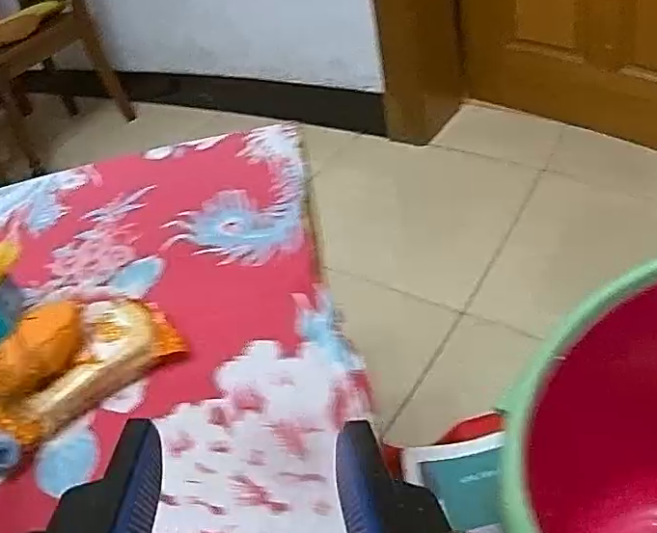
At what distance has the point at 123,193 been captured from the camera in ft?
1.374

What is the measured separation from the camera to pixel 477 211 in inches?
48.57

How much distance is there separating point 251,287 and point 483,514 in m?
0.315

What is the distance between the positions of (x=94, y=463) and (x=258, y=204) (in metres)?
0.196

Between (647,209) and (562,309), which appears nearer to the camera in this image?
(562,309)

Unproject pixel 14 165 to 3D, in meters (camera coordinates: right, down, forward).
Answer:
(-0.992, -0.334, 1.689)

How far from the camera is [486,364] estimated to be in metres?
0.944

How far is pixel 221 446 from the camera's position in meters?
0.242

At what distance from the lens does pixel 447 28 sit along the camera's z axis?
1.406m

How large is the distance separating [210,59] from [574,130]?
41.15 inches

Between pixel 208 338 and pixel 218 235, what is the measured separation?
0.086 m

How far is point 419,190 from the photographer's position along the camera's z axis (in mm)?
1320

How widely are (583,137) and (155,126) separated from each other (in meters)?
1.263

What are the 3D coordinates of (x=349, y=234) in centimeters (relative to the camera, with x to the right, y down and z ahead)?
(4.5, -6.7, 124.7)

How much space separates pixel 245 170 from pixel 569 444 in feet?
0.959

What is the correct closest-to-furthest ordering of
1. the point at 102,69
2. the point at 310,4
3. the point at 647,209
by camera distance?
the point at 647,209, the point at 310,4, the point at 102,69

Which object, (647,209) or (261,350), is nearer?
(261,350)

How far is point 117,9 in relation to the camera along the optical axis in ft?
5.626

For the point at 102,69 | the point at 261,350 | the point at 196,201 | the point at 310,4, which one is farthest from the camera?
the point at 102,69

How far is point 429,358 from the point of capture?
97.5 cm

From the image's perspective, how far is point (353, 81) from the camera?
146.4cm

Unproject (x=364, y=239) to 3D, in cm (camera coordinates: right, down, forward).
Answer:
(7.4, -5.6, 122.7)

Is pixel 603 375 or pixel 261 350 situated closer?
pixel 261 350
